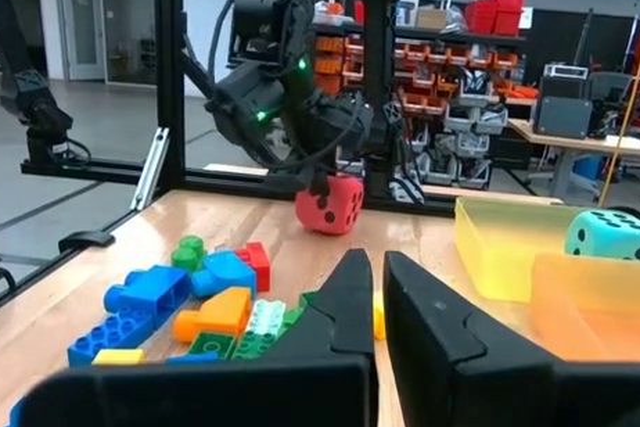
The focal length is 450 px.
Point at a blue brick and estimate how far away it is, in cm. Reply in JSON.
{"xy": [123, 330], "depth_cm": 37.6}
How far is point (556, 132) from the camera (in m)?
2.247
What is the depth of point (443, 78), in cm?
228.2
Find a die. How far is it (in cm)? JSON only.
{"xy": [607, 233], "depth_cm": 53.0}
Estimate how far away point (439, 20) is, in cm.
220.9
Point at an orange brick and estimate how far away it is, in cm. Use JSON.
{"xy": [219, 316], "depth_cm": 38.8}
